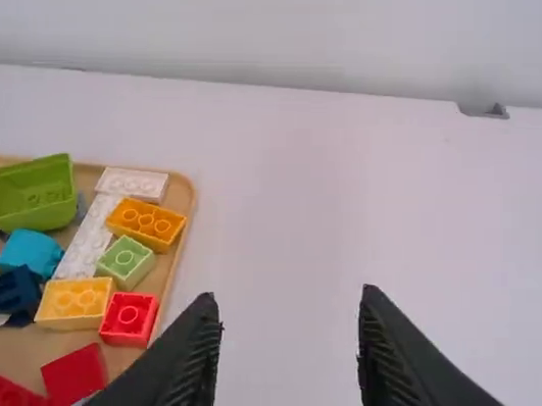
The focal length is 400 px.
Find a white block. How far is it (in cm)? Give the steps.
Location: (132, 184)
Opposite edges: (99, 177), (165, 187)
Apparent size = √((165 - 99)² + (187 - 177)²) = 67 px
Actual size ≈ 6.8 cm
Depth = focal length · actual size / apparent size = 400 · 6.8 / 67 = 40.6 cm
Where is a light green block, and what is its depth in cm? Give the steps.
Location: (126, 262)
Opposite edges: (105, 251), (145, 275)
Apparent size = √((145 - 105)² + (275 - 251)²) = 47 px
Actual size ≈ 3.7 cm
Depth = focal length · actual size / apparent size = 400 · 3.7 / 47 = 31.5 cm
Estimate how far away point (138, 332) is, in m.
0.285
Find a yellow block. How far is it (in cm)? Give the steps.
Location: (77, 302)
Opposite edges: (40, 303), (107, 303)
Apparent size = 107 - 40 = 67 px
Actual size ≈ 4.7 cm
Depth = focal length · actual size / apparent size = 400 · 4.7 / 67 = 28.1 cm
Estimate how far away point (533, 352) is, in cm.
31.2
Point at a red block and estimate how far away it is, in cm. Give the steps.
Location: (130, 319)
Opposite edges: (106, 310), (152, 326)
Apparent size = √((152 - 106)² + (326 - 310)²) = 49 px
Actual size ≈ 3.6 cm
Depth = focal length · actual size / apparent size = 400 · 3.6 / 49 = 29.4 cm
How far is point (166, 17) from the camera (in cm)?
52.4
